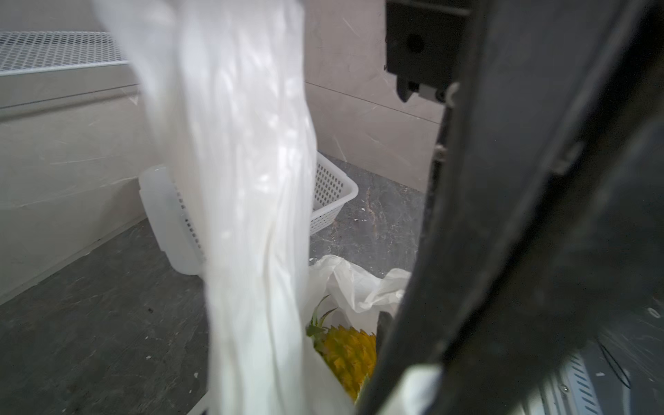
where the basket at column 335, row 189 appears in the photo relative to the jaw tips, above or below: above
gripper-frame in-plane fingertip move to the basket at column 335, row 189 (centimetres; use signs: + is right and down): (1, 13)
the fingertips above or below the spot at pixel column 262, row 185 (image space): below
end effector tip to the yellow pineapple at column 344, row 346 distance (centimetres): 2
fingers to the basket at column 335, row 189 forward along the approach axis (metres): 0.41
